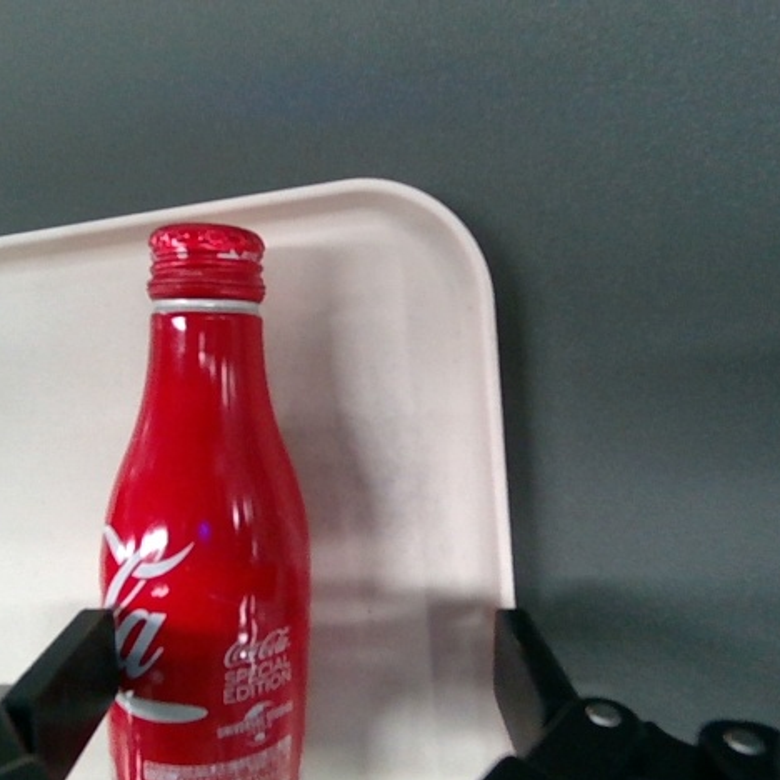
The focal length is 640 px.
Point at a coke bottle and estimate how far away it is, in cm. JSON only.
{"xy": [207, 550], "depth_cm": 13.7}
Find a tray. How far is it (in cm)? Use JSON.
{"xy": [432, 332], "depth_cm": 17.8}
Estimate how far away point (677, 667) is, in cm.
17.0
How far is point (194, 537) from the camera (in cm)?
13.7
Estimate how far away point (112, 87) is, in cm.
19.9
